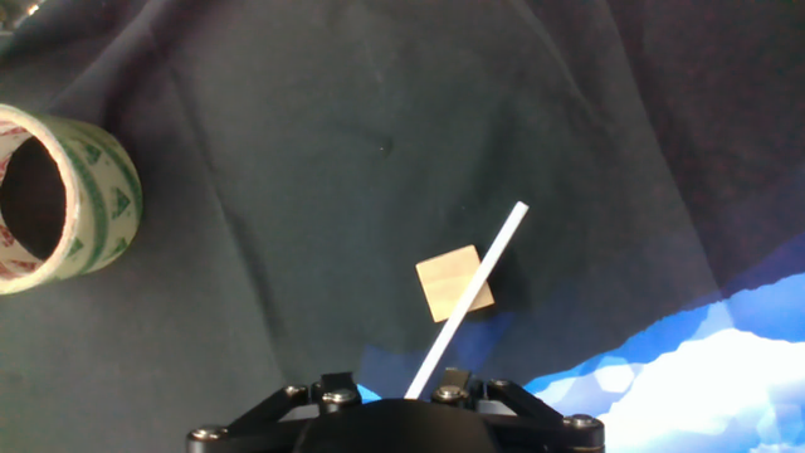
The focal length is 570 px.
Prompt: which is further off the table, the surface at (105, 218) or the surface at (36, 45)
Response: The surface at (105, 218).

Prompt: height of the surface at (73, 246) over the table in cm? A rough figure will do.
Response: 5 cm.

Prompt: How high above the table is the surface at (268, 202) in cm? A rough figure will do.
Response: 0 cm.

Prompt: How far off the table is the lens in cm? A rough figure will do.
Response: 30 cm.

